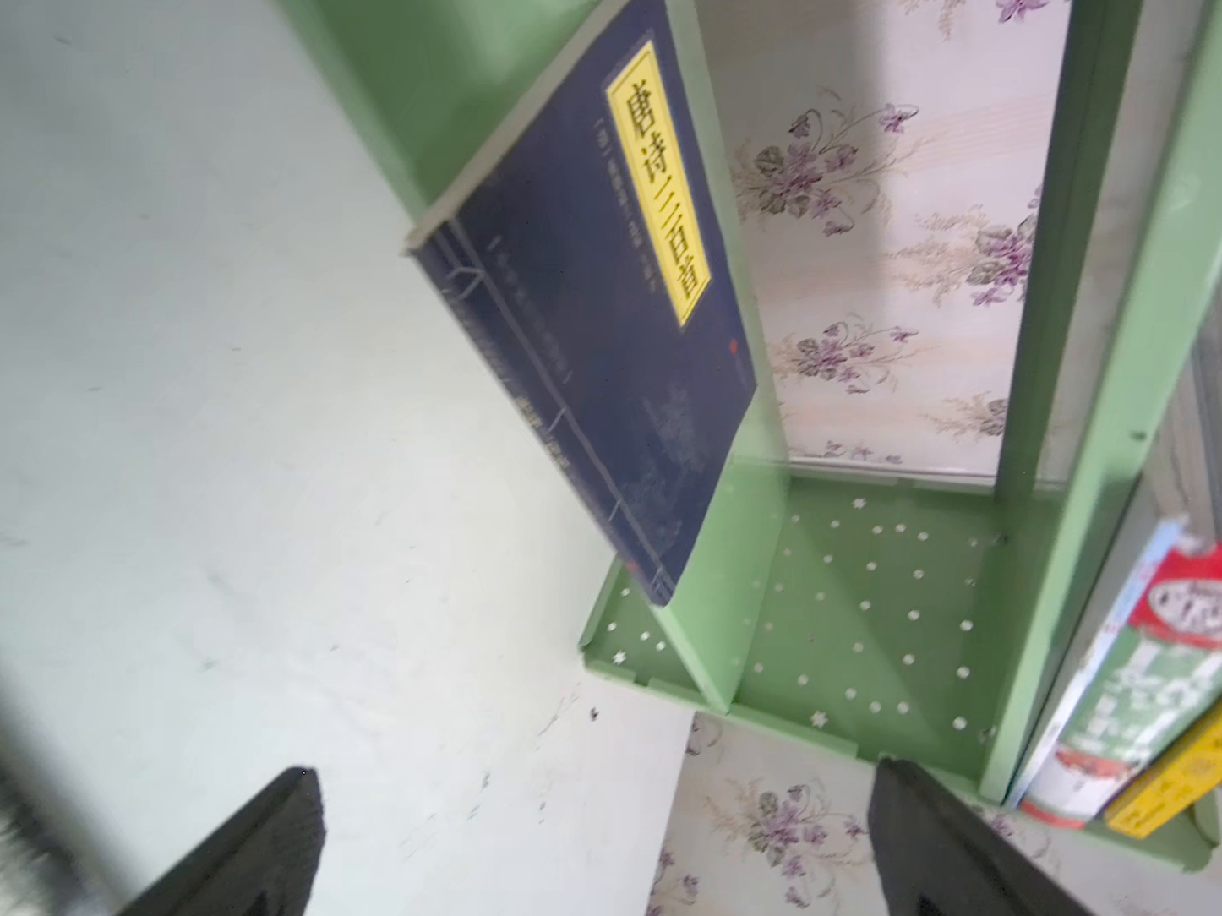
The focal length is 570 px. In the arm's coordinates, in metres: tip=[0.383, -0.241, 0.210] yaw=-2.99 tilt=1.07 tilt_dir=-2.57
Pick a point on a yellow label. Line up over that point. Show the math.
Yellow label: pixel (661, 188)
Spot straight below the gripper: (114, 595)
Error right in the image ~ 0.129 m
Error up in the image ~ 0.137 m
Image right, in the arm's axes = (cos(yaw), sin(yaw)) = (cos(-2.99), sin(-2.99)) = (-0.989, -0.151)
Image up, in the arm's axes = (-sin(yaw), cos(yaw)) = (0.151, -0.989)
Move = error right * image right + error up * image up = 0.129 * (-0.989, -0.151) + 0.137 * (0.151, -0.989) = (-0.107, -0.155) m
Goal = tip + move = (0.383, -0.241) + (-0.107, -0.155) = (0.276, -0.396) m
Length of the move = sqrt((-0.107)**2 + (-0.155)**2) = 0.188 m
Lined up to begin with (within 0.02 m)? 0.188 >= 0.02, so no
